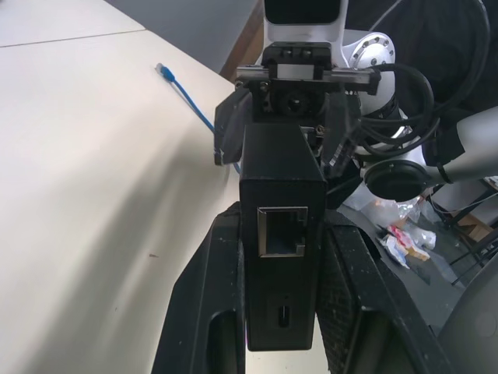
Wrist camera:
> Need to know how long the small black box is before moving on. Answer in millimetres. Tell me briefly.
Approximately 71 mm.
> Quick one: depth of the small black box? Answer in millimetres. Tell me briefly.
Close to 74 mm.
> How broad is the small black box? Answer in millimetres. Tell me briefly.
roughly 19 mm
